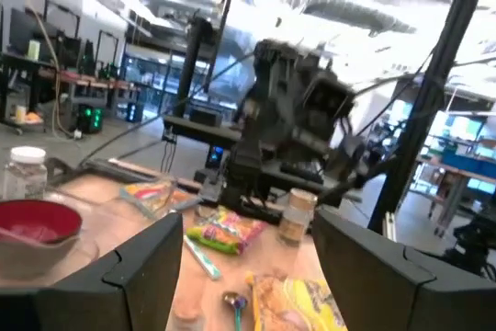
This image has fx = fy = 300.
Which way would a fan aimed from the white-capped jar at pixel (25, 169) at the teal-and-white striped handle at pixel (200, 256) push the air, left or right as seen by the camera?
right
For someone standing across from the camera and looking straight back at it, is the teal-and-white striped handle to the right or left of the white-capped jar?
left
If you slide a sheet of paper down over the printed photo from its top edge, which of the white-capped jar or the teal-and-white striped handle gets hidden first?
the white-capped jar
